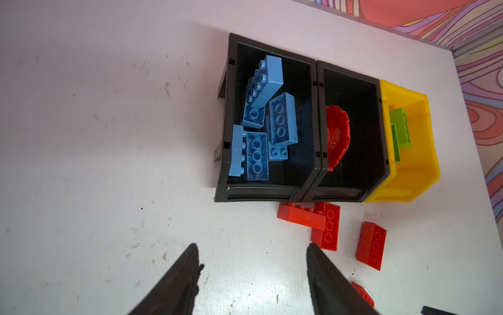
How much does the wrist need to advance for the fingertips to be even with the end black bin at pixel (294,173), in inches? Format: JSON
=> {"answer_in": 6.0}
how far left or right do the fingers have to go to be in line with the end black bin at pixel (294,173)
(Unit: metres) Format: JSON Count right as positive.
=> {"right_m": 0.061}
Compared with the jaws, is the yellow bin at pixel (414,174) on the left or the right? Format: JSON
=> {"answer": "right"}
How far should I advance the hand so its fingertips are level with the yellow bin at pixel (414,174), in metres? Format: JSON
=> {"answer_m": 0.211}
